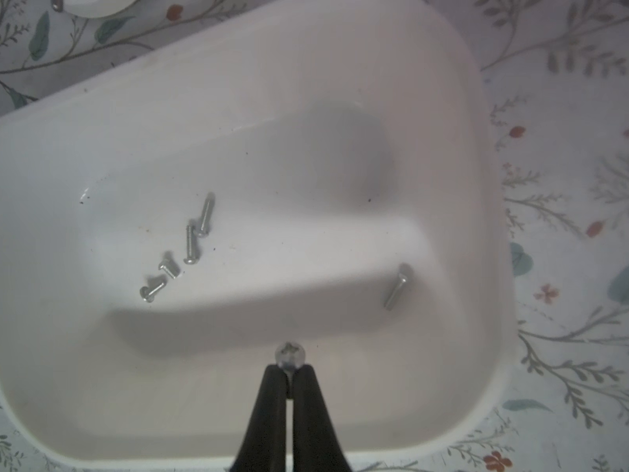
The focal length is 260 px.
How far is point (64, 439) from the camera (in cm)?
14.4
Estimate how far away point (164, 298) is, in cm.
18.9
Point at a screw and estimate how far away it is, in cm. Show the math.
Position in the image: (201, 231)
Edge pixels: (200, 237), (213, 194)
Apparent span = sqrt((213 - 200)^2 + (237 - 194)^2) = 45 px
Actual span: about 2.8 cm
Distance = focal length * actual span / apparent span = 260 * 2.8 / 45 = 16.2 cm
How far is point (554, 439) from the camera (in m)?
0.15
